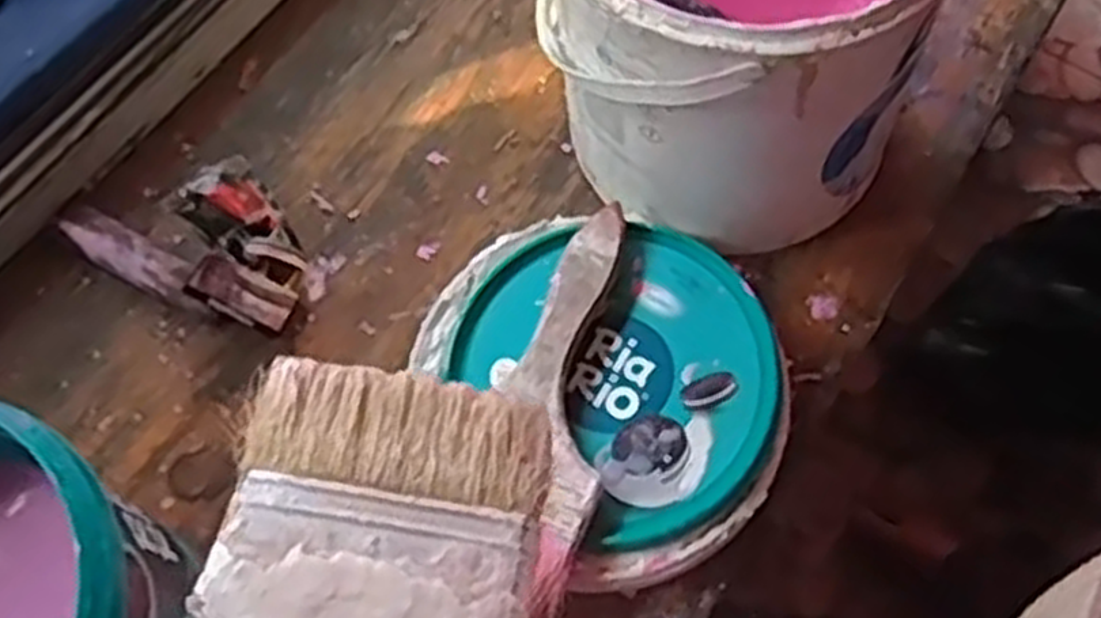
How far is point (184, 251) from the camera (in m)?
0.523
